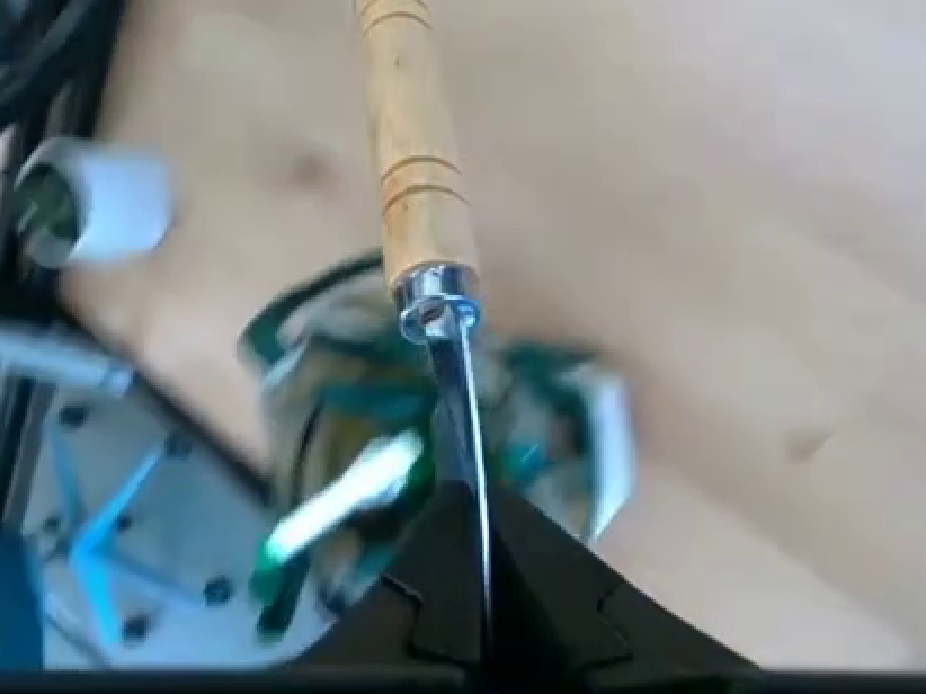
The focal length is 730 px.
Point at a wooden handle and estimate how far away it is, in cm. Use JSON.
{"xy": [408, 118], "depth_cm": 12.4}
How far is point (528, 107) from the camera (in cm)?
40.1
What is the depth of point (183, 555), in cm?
187.5
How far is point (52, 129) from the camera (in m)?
0.557
